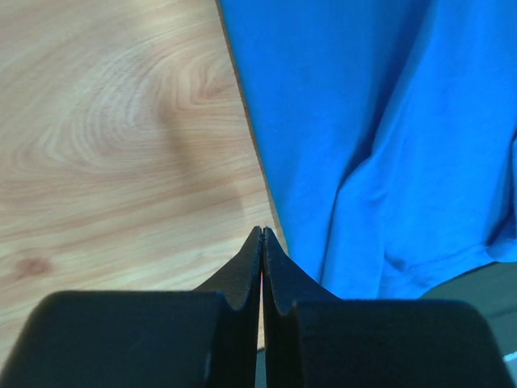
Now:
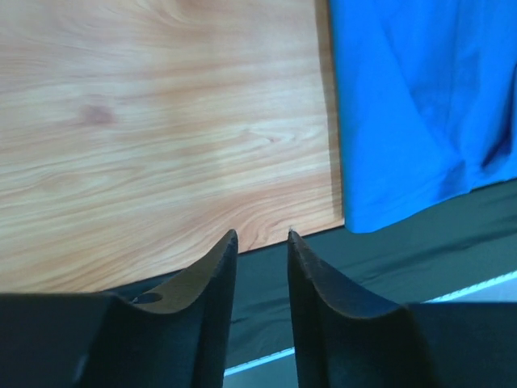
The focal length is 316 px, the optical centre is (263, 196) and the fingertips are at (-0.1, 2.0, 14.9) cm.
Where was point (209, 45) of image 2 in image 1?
[139, 184]
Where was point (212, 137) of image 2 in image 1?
[165, 267]
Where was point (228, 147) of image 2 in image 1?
[183, 273]
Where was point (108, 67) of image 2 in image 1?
[37, 222]
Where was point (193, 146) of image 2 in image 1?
[145, 278]
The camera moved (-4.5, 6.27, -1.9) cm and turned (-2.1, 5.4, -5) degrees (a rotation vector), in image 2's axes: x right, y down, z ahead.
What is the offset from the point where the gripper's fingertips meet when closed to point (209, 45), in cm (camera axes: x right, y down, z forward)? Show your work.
Match in image 1: (139, 184)
Lens distortion: small
With the camera's turn undone = (139, 184) rotated by (2.1, -5.4, 5) degrees = (105, 159)
Shift in y = 159 - 45 = 114 px
Pixels from centre = 159 - 196 = -37 px
Depth = (focal length * move down - pixels from centre * move ahead) / shift = (316 * 6.27 - (-37) * (-1.9)) / 114 = (1981.32 - 70.3) / 114 = 1911.02 / 114 = 16.8 cm
Right of the camera = (x - centre x) * depth / focal length = (209 - 263) * 16.8 / 316 = -2.9 cm
Down from the camera = (y - centre y) * depth / focal length = (45 - 196) * 16.8 / 316 = -8.0 cm
From the fingertips = (right, down, depth) - fingertips = (-2.9, -8.0, 16.8) - (-0.1, 2.0, 14.9) = (-2.8, -10.0, 1.9) cm
Between the fingers? no
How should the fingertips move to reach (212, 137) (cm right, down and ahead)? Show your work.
Match in image 1: (165, 267)
Lens distortion: small
With the camera's turn undone = (165, 267) rotated by (2.1, -5.4, 5) degrees = (127, 247)
Shift in y = 247 - 137 = 110 px
Pixels from centre = 247 - 196 = 51 px
Depth = (focal length * move down - pixels from centre * move ahead) / shift = (316 * 6.27 - 51 * (-1.9)) / 110 = (1981.32 - (-96.9)) / 110 = 2078.22 / 110 = 18.9 cm
Right of the camera = (x - centre x) * depth / focal length = (212 - 263) * 18.9 / 316 = -3.1 cm
Down from the camera = (y - centre y) * depth / focal length = (137 - 196) * 18.9 / 316 = -3.5 cm
From the fingertips = (right, down, depth) - fingertips = (-3.1, -3.5, 18.9) - (-0.1, 2.0, 14.9) = (-3.0, -5.5, 4.0) cm
Between the fingers? no
